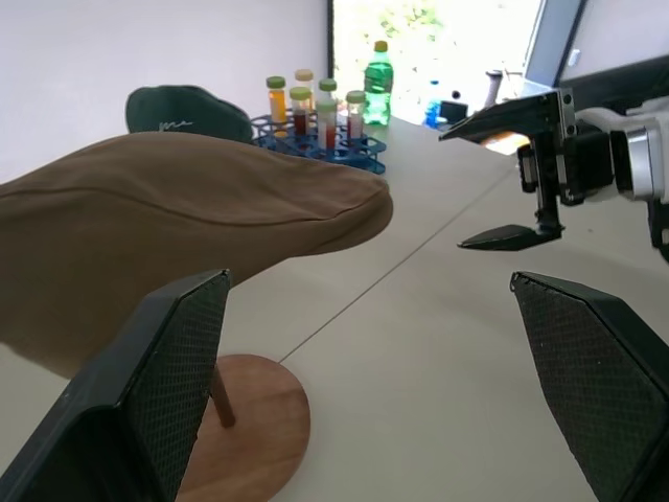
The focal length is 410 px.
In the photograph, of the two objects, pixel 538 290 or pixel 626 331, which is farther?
pixel 538 290

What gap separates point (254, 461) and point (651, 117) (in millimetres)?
365

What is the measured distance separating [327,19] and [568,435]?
1.11 m

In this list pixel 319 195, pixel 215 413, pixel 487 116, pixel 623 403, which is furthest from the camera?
pixel 215 413

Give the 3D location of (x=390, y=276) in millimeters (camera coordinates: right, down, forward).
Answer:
(69, 28, 505)

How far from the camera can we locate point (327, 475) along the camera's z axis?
326 mm

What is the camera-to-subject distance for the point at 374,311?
46.3 cm

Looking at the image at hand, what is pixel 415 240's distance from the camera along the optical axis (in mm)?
563

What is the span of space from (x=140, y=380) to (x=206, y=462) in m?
0.31

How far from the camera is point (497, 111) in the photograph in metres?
0.26

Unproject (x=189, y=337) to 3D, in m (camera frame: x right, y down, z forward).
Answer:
(-0.027, 0.016, 0.078)

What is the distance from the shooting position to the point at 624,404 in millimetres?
66

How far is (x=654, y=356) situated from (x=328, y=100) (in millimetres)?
649

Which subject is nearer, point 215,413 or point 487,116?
point 487,116

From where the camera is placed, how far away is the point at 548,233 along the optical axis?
11.97 inches

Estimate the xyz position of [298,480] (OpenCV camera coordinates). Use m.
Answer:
(-0.028, 0.180, 0.323)

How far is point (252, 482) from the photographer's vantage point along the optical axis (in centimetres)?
31.6

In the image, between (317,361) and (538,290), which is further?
(317,361)

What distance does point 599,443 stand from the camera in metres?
0.07

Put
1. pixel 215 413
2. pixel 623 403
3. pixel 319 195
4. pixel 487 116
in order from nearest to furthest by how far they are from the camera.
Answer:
pixel 623 403, pixel 319 195, pixel 487 116, pixel 215 413

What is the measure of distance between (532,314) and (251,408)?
1.041 ft

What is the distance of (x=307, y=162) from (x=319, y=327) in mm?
255

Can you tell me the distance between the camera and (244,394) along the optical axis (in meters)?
0.37
